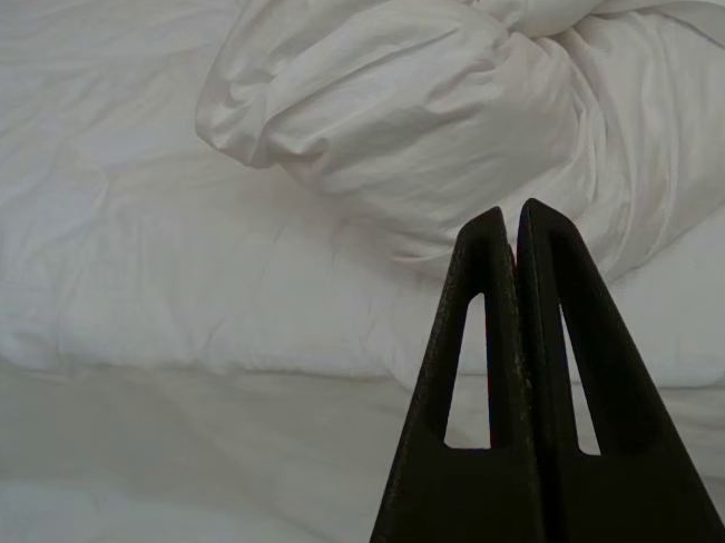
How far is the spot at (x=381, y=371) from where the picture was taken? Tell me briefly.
457mm from the camera.
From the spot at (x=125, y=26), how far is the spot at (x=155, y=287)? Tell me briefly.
About 380mm.
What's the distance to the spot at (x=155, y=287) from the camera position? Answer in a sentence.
I'd estimate 507mm.
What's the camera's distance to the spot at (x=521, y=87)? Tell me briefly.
368mm.
